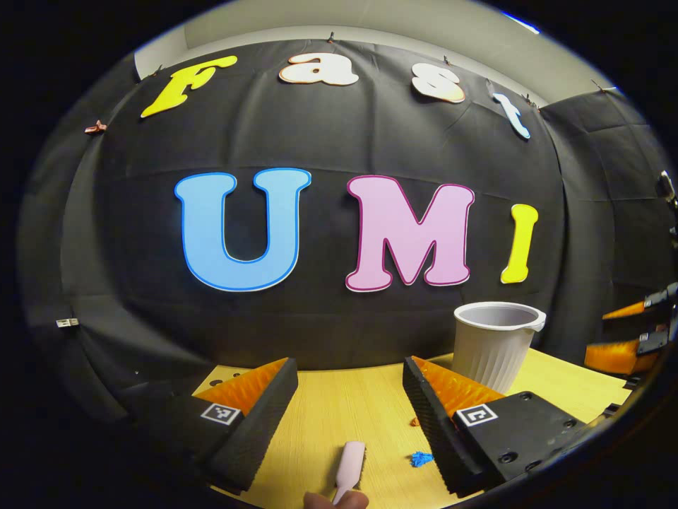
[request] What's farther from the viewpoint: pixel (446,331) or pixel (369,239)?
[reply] I'd go with pixel (446,331).
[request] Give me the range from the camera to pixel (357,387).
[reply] Roughly 51.7 cm from the viewpoint.
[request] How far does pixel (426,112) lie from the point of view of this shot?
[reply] Its depth is about 50.3 cm.
